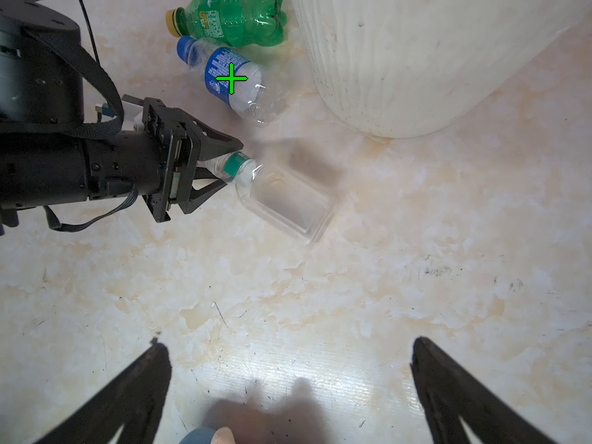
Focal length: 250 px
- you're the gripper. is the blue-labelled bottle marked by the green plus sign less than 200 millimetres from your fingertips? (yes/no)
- No
